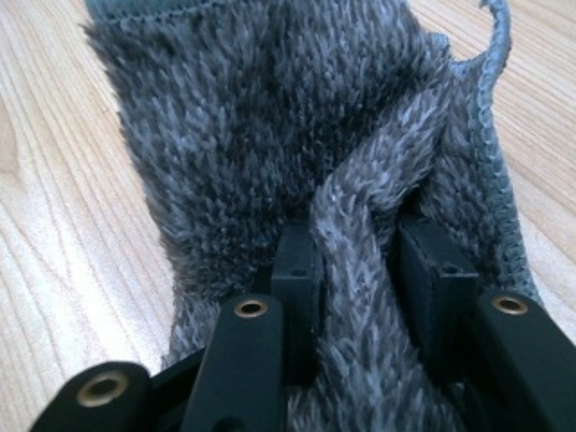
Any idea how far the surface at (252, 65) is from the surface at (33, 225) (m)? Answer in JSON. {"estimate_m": 0.104}
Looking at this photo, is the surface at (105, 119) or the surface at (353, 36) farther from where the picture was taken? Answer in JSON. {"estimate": "surface at (105, 119)"}
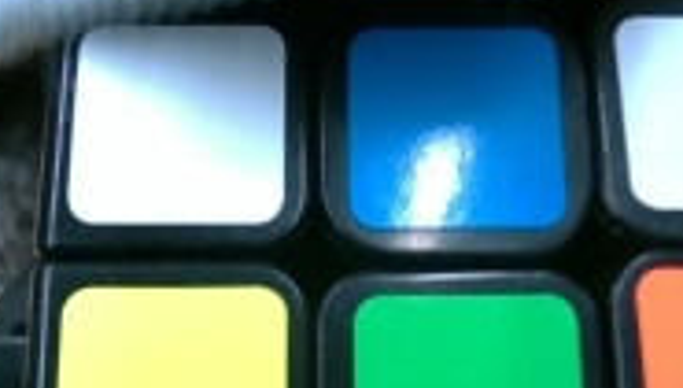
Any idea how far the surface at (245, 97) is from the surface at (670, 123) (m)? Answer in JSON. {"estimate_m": 0.036}
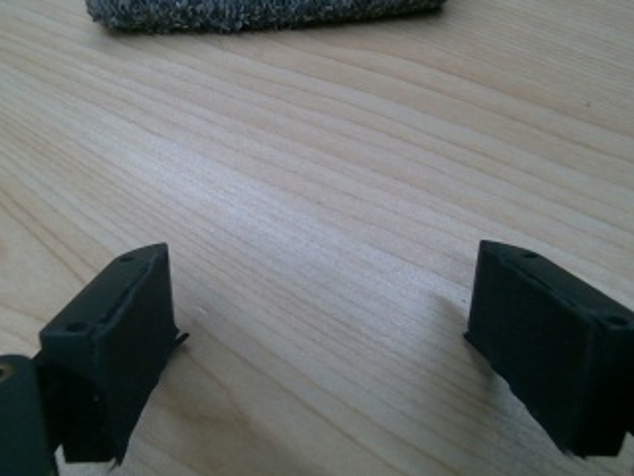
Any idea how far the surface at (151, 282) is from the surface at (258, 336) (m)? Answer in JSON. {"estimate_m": 0.037}
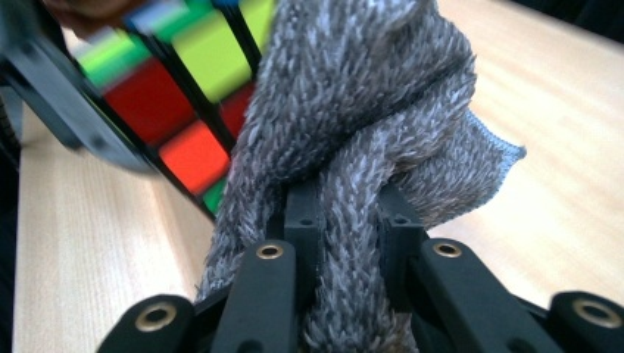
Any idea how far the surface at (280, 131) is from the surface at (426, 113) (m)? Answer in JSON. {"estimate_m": 0.039}
